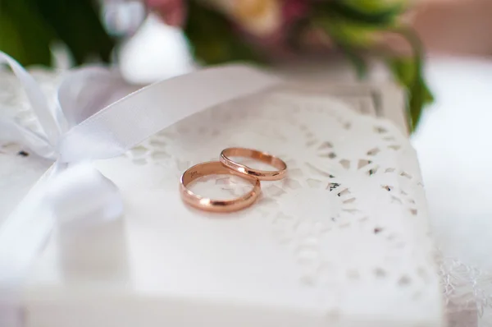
**Question:** Farther one, the larger gold ring at pixel (216, 203) or the green leaf at pixel (412, 76)?
**Answer:** The green leaf

**Question:** The larger gold ring at pixel (216, 203), length end to end?
**Answer:** 2.1 centimeters

**Question:** Give the 3D distance separating the green leaf at pixel (412, 76) and the ribbon tail at pixel (157, 112).
**Answer:** 14.1 centimeters

